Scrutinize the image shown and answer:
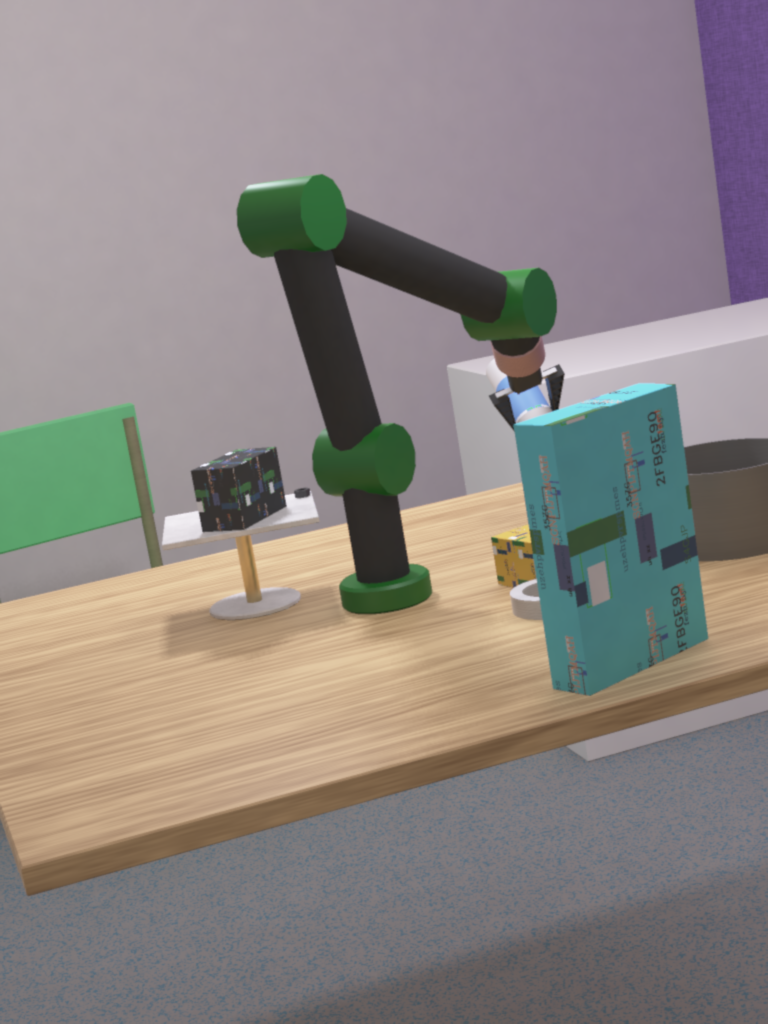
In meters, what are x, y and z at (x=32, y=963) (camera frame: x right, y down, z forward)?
(-0.635, 0.816, 3.187)

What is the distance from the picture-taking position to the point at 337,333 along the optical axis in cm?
217.6

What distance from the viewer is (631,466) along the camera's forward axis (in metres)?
1.84

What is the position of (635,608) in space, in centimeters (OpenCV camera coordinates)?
(26.5, 10.2, 185.7)

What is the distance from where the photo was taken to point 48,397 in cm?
465.9

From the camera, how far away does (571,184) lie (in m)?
5.36

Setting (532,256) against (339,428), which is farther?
(532,256)

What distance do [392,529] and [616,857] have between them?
120.9cm

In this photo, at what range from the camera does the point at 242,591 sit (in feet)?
8.16

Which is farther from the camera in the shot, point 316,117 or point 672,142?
point 672,142

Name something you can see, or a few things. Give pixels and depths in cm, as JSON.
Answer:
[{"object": "box", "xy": [612, 535], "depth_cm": 182.7}]

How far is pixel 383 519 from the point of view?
88.74 inches

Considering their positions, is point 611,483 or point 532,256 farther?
point 532,256

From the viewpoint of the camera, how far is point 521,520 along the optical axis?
2633mm

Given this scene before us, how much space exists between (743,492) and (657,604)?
0.39 m

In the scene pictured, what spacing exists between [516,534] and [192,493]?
2702 mm

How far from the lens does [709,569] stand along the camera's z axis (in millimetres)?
2209

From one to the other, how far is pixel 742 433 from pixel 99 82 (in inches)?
79.17
